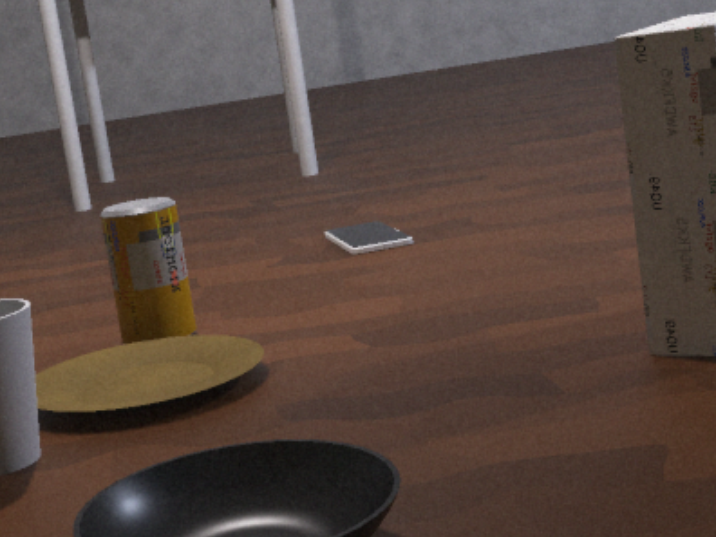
Next: the can at pixel (149, 270) or the bowl at pixel (239, 518), which is closer to the camera? Format: JSON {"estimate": "bowl"}
Can you estimate how far pixel (71, 369) is from the plate at pixel (145, 373) in inches? Format: JSON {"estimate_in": 2.5}
What distance is the plate at pixel (145, 373) from the camera at in inches? Format: JSON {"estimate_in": 39.2}
